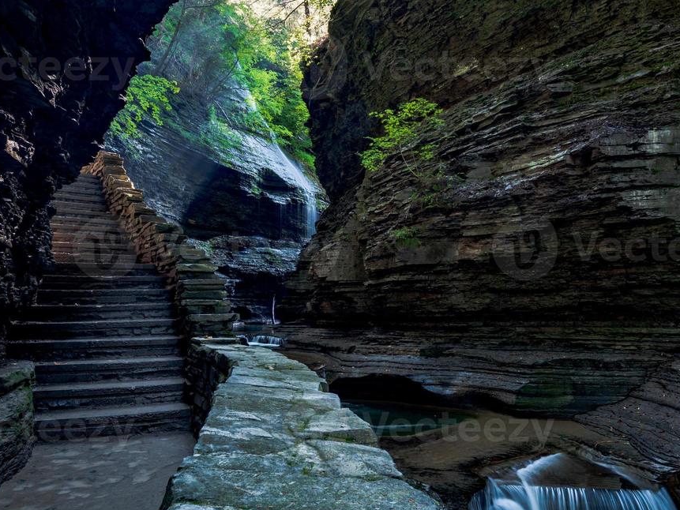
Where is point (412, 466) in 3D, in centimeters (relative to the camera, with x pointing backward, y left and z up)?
(-611, -102, -293)

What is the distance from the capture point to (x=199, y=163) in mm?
21280

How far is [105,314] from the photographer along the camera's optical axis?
822 cm

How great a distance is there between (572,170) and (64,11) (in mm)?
7918

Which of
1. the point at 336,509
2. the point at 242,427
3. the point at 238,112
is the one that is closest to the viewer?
the point at 336,509

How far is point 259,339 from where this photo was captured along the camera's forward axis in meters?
15.0

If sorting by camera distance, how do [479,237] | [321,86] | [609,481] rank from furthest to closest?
[321,86], [479,237], [609,481]

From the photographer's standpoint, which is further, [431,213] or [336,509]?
[431,213]

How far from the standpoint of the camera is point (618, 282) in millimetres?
7948

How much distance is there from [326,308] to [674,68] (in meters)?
10.00

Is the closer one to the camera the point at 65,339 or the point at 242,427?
the point at 242,427

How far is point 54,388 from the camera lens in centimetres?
608

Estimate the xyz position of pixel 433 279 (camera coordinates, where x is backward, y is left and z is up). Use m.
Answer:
(-10.34, -2.20, -0.58)

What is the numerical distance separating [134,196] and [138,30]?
20.1ft

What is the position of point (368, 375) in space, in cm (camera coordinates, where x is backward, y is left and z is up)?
(-1004, -68, -271)

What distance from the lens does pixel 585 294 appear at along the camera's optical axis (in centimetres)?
837

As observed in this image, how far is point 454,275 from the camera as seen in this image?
9946 mm

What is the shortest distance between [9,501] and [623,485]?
6.58 metres

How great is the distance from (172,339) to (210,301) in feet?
2.89

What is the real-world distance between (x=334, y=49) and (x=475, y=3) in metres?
6.59

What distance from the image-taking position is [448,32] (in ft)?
41.2

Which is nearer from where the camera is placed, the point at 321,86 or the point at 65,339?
the point at 65,339

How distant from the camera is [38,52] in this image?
16.7ft
